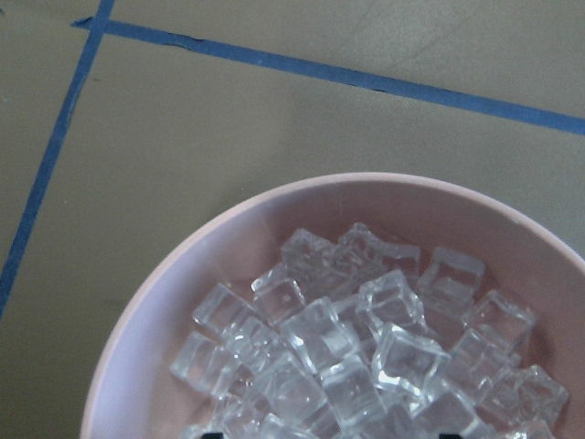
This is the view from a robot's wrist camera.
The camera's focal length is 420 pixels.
Input: Not the length, the width: how wide is the ice at (313, 333) (cm)? Leave out the unit.
Output: 2.4
Input: Range to the ice at (313, 333) (cm)? Leave out the unit.
Output: 18.5
